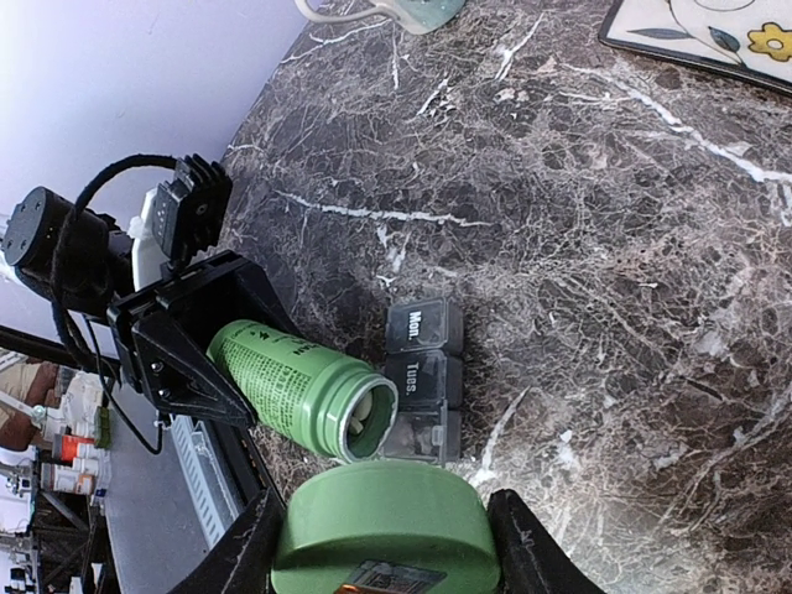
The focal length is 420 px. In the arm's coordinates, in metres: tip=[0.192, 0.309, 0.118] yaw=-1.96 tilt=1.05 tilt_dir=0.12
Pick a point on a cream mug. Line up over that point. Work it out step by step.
Cream mug: at (418, 17)
Where the gripper would land: (385, 513)
Offset right in the image ≈ -0.034 m, after correcting for the viewing angle (in raw pixels, the point is right of the landing spot)
Offset up in the image ≈ 0.370 m
Image right, in the arm's axes = (cos(yaw), sin(yaw)) = (cos(-1.96), sin(-1.96)) = (-0.379, -0.925)
Image up, in the arm's axes = (-sin(yaw), cos(yaw)) = (0.925, -0.379)
Move = offset right * image right + offset up * image up = -0.034 * (-0.379, -0.925) + 0.370 * (0.925, -0.379) = (0.355, -0.109) m
Goal = tip + move = (0.192, 0.309) + (0.355, -0.109) = (0.547, 0.200) m
Distance to move = sqrt(0.355^2 + (-0.109)^2) = 0.371 m
Lined up to begin with (within 0.02 m)? 0.371 >= 0.02, so no
